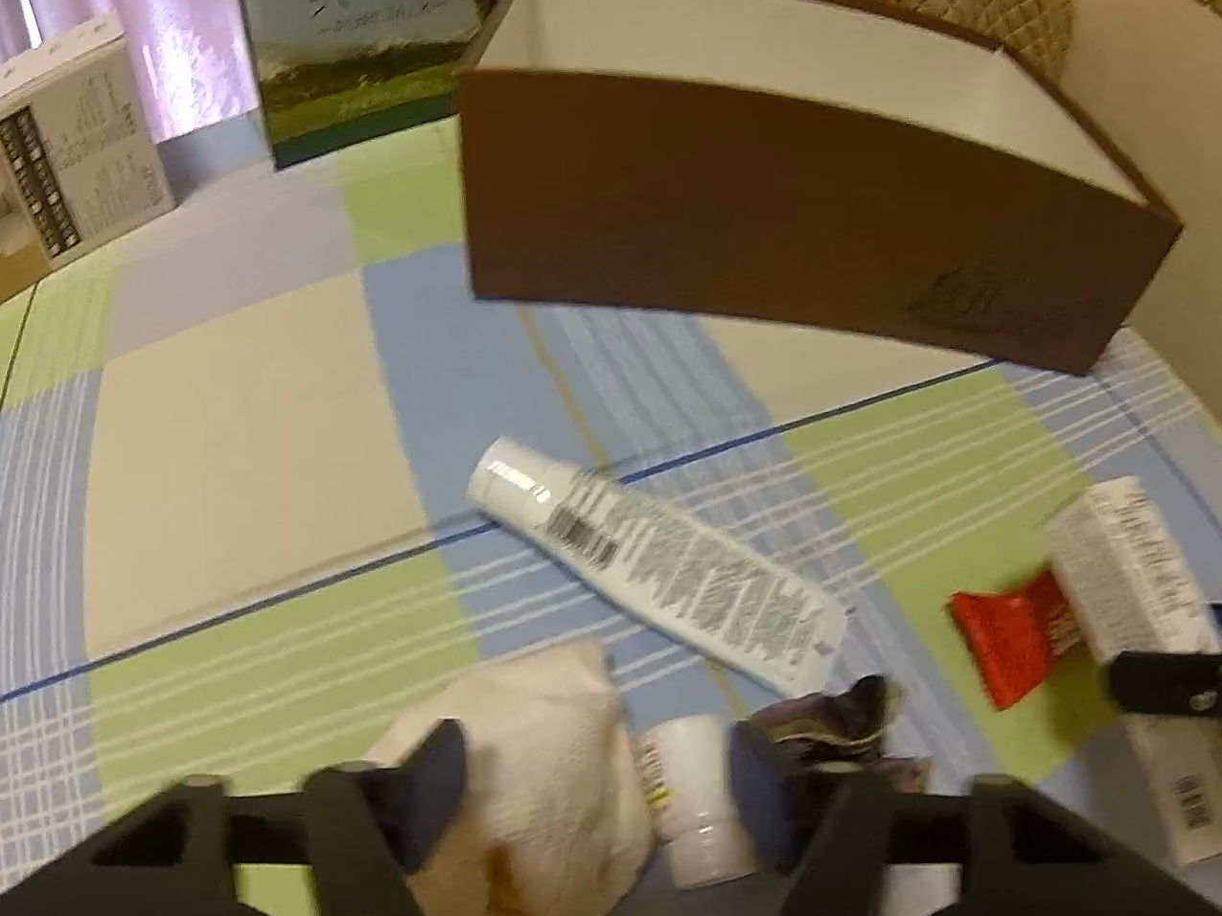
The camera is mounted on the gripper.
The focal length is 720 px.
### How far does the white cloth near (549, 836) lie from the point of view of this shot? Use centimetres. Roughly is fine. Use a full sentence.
From where the picture was taken, the white cloth near (549, 836) is about 16 cm away.

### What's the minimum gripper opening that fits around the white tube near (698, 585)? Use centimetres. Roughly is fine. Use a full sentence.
The white tube near (698, 585) has a width of 4 cm.

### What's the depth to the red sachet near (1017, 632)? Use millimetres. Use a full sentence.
Seen from the camera, the red sachet near (1017, 632) lies at a depth of 227 mm.

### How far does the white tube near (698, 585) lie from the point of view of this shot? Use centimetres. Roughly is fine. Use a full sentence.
The estimated depth of the white tube near (698, 585) from the camera is 24 cm.

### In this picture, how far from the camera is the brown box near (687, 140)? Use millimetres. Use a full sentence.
In camera coordinates, the brown box near (687, 140) has a depth of 241 mm.

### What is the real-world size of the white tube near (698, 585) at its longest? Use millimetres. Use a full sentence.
In the real world, the longest dimension of the white tube near (698, 585) is about 139 mm.

